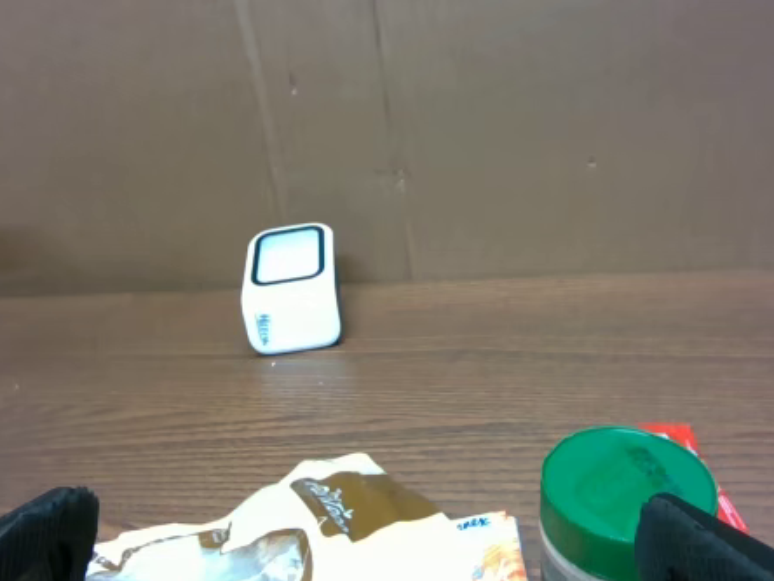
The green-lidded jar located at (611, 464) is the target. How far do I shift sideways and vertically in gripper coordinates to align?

Move 9.7 centimetres right and 8.0 centimetres down.

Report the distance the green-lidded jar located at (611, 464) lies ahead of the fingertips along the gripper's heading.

Close to 11.0 centimetres.

